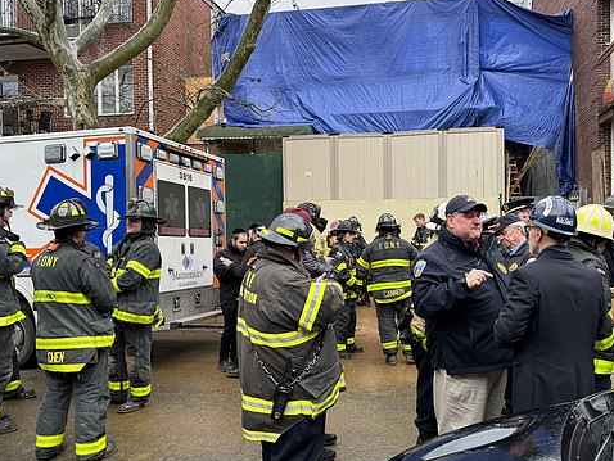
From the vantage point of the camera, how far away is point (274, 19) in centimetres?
1774

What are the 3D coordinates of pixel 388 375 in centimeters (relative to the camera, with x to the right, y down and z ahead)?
(96, 171, 721)

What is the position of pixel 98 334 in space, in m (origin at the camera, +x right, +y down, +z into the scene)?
(-1.60, 0.80, 4.83)

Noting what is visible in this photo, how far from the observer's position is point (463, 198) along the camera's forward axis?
3.74 meters

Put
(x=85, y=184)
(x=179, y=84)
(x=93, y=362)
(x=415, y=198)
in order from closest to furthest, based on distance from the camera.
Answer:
(x=93, y=362) < (x=85, y=184) < (x=415, y=198) < (x=179, y=84)

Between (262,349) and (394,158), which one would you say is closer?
(262,349)

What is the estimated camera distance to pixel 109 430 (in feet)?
18.1

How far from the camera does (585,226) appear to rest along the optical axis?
3.83 meters

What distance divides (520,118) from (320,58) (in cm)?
581

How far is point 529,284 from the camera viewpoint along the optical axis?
3032 millimetres

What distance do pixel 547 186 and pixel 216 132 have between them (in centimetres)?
990

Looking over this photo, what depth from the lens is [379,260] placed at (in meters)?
7.61

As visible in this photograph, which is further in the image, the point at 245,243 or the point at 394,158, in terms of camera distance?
the point at 394,158

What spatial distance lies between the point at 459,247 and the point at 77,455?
10.6ft

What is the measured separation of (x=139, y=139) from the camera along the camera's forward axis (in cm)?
703

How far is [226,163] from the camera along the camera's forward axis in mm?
16739

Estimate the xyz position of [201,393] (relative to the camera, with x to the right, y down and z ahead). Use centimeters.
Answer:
(-112, 173, 663)

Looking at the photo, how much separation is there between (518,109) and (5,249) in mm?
13285

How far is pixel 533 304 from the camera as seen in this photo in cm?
300

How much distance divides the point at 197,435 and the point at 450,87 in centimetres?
1284

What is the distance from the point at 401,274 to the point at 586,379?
179 inches

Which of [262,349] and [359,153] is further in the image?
[359,153]

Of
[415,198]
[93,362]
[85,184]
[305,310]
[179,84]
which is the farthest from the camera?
[179,84]
